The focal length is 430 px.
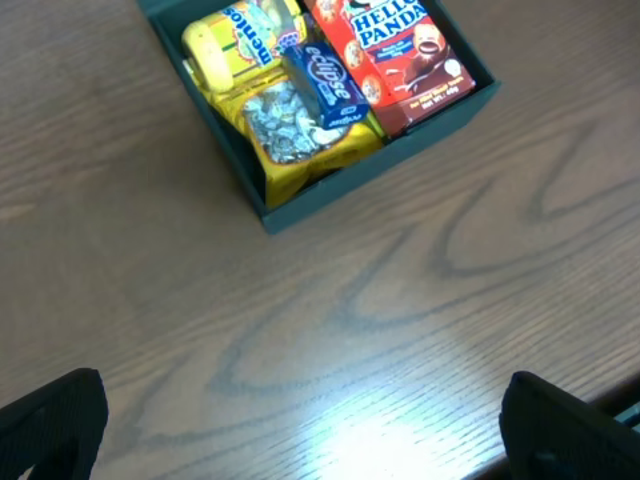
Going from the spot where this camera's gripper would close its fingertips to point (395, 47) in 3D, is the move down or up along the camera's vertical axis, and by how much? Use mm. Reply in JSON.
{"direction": "up", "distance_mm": 174}

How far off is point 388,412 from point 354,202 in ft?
0.585

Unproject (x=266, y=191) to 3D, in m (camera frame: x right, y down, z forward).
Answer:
(-0.044, -0.039, 0.347)

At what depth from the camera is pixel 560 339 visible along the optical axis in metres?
0.371

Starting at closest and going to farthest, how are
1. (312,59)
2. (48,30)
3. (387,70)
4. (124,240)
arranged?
1. (387,70)
2. (312,59)
3. (124,240)
4. (48,30)

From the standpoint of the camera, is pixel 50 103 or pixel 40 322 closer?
pixel 40 322

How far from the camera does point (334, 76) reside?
0.337m

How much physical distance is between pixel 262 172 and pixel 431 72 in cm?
15.1

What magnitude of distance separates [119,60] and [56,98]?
0.067 metres

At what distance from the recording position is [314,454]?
34.8 centimetres

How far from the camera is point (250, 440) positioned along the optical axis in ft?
1.140

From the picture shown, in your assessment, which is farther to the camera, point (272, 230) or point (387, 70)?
point (272, 230)

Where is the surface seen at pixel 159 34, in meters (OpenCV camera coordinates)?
(-0.122, -0.156, 0.321)

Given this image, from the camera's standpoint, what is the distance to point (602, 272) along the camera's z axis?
381mm

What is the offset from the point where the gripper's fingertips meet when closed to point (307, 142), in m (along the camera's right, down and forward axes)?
(-0.005, -0.112, 0.250)

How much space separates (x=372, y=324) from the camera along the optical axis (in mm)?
366

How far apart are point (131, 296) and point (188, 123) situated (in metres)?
0.162

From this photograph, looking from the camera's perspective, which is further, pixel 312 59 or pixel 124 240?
pixel 124 240

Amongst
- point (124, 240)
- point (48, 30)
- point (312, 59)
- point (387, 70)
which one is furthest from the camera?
point (48, 30)

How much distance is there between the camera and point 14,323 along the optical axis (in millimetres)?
354

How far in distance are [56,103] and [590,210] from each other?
49.0cm

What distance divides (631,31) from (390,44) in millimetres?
267

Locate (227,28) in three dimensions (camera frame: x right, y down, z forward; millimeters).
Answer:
(-71, -162, 329)

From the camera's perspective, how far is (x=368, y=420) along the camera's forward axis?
35.4 cm

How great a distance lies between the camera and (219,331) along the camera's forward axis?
1.181ft

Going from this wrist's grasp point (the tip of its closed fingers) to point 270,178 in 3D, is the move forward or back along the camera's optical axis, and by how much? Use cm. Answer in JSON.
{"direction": "forward", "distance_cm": 24.1}

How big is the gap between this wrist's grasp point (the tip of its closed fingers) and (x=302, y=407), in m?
0.278
